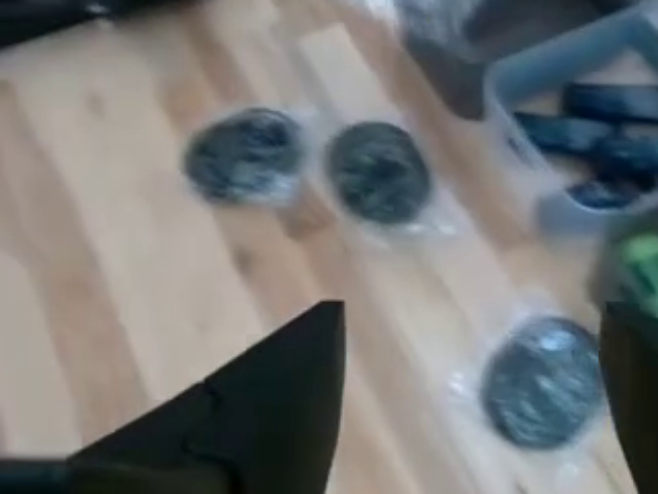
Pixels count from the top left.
**what is distance between the surface at (488,454) and the surface at (335,39)
[inches]**
15.0 in

**what is distance between the surface at (495,167) and the surface at (46,410)
[inches]**
14.7 in

**what is distance between the surface at (267,372) and the surface at (119,187)
[inches]**
19.7 in

**Tell me the distance between the camera and the surface at (267,372). [inches]**
3.1 in

**Who is nearer to the camera, the surface at (492,275) or the surface at (335,39)?**
the surface at (492,275)

**How far is the surface at (495,167) from me, looking through this camera? [inches]**
20.9 in

**which is deeper the surface at (119,187) or the surface at (488,454)**
the surface at (119,187)

